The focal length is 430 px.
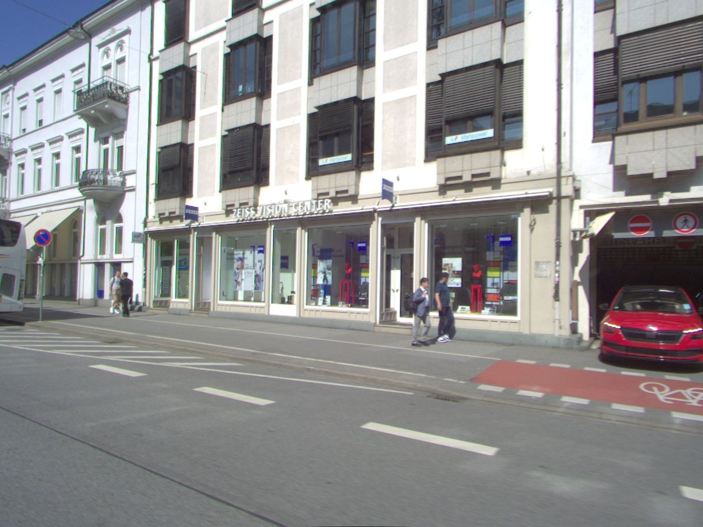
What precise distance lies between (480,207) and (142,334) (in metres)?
9.90

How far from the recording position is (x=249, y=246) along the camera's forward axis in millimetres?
18389

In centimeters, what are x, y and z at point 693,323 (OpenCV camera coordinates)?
(631, 106, 787)

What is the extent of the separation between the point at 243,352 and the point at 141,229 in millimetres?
14149

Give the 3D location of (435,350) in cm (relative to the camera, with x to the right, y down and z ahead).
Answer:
(198, 197, 1006)

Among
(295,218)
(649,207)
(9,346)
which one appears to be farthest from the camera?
(295,218)

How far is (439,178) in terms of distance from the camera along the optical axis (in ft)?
39.8

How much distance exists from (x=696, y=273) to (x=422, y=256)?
10.7m

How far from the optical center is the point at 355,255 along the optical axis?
1991 cm

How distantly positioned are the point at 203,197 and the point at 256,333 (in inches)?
324

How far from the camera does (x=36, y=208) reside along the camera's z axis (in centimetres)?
2739

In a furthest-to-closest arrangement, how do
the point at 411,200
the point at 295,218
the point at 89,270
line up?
the point at 89,270 > the point at 295,218 > the point at 411,200

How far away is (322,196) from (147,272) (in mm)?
10633

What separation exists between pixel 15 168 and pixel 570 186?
112ft

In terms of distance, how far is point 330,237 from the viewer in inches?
652

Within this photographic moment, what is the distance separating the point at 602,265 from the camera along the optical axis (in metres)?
13.8

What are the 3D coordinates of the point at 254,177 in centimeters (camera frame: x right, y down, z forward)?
(-369, -315, 1657)

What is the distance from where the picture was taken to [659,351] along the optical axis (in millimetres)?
7821

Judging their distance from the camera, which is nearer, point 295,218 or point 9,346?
point 9,346

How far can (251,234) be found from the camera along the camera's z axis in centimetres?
1799

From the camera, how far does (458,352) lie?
9.81m

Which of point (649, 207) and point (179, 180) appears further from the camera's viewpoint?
point (179, 180)

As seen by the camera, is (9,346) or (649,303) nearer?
(9,346)
